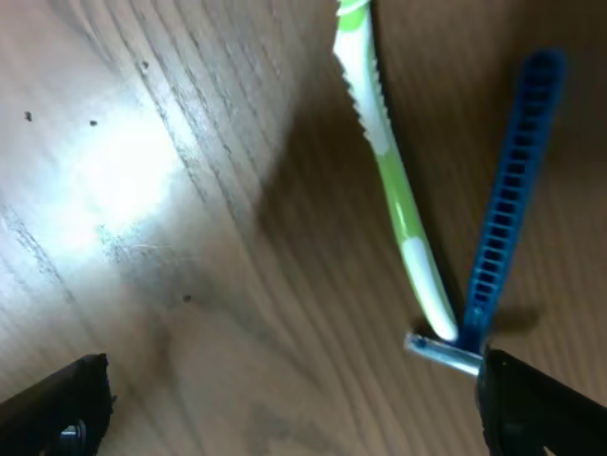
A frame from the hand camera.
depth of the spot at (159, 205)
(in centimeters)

Approximately 14.9 cm.

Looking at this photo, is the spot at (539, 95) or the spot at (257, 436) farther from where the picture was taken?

The spot at (257, 436).

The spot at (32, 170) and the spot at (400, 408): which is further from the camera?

The spot at (400, 408).

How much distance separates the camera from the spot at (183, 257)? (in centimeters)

Approximately 15.7 cm.

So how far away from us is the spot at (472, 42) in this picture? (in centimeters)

Approximately 12.6 cm.

